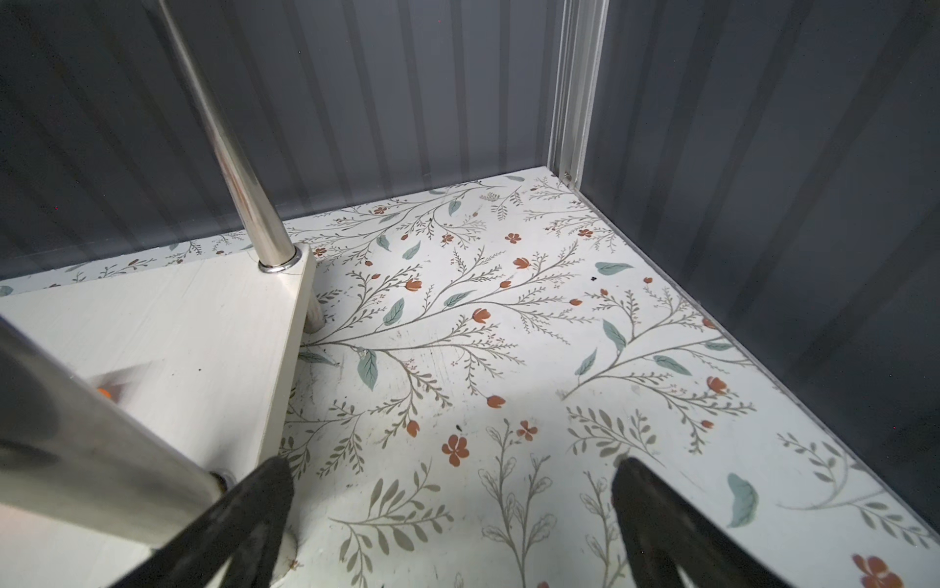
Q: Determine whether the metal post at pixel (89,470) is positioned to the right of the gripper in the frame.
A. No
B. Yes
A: A
